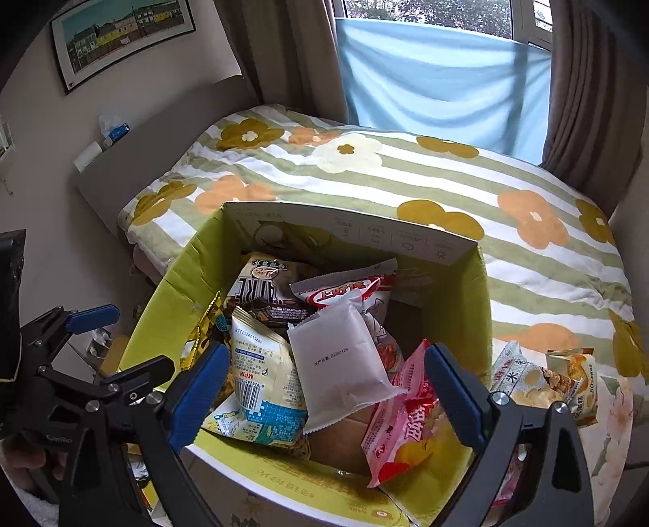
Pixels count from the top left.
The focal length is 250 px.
(1) From where this photo was taken, how far away is the surface at (235, 246) in metres? Number only.
Solution: 0.329
(2) Along the viewing direction, how far away is the surface at (309, 75) in metres? Number only.
Solution: 1.009
(3) Can you tell how far the surface at (380, 361) is from the camera in metres? Number only.
Solution: 0.179
(4) How far away does the surface at (351, 362) sit from the point where this was shot in metres? Number only.
Solution: 0.178
(5) Determine whether the surface at (253, 323) or the surface at (142, 181) is closer to the camera.
Solution: surface at (253, 323)
(6) depth from camera for the surface at (509, 359)
Use metres. Number only.
Solution: 0.218
